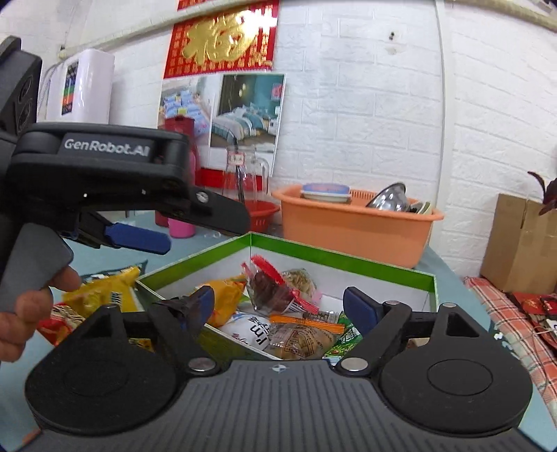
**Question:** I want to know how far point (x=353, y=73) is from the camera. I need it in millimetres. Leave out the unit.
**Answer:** 564

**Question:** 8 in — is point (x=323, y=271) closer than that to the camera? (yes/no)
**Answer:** no

